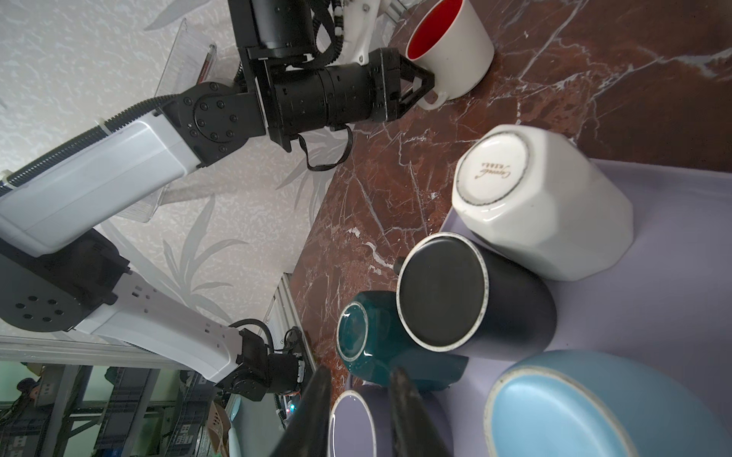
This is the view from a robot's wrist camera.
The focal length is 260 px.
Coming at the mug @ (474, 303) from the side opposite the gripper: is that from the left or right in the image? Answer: right
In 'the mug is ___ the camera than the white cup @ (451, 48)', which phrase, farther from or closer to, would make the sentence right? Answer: closer to
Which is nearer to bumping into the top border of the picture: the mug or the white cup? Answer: the white cup
